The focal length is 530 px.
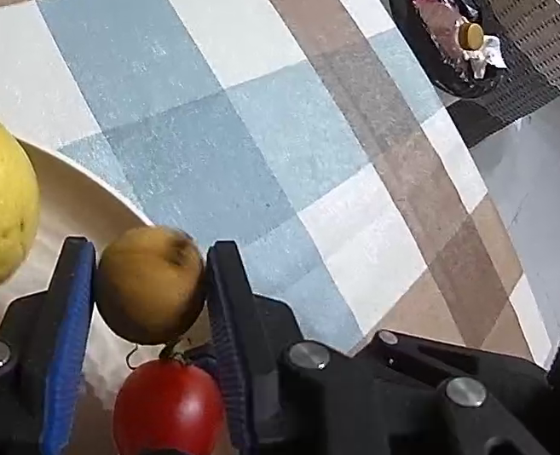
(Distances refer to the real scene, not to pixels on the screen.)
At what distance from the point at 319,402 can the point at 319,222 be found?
158 mm

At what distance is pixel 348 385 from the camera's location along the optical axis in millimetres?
86

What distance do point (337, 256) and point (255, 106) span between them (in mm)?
78

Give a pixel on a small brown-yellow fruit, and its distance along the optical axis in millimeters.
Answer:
[152,284], 112 millimeters

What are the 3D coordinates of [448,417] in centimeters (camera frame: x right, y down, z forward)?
(2.9, 3.2, 8.0)

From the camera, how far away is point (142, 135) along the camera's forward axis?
19.4cm

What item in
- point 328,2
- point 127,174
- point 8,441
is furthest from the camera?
point 328,2

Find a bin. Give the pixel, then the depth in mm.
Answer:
(444, 28), 728 mm

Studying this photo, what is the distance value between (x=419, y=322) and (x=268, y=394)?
0.629 ft

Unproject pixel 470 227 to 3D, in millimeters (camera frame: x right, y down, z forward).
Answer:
(121, 4, 317)

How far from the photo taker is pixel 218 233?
8.00 inches

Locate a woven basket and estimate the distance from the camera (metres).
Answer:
(542,11), 0.845 metres

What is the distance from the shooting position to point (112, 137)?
18.6cm

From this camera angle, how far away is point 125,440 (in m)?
0.119

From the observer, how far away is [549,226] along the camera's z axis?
148.6 centimetres

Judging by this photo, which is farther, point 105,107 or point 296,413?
point 105,107

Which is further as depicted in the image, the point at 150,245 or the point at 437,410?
the point at 150,245

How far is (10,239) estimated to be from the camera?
0.376 ft

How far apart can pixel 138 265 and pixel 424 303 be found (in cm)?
19.2

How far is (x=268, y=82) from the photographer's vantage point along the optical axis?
24.5cm
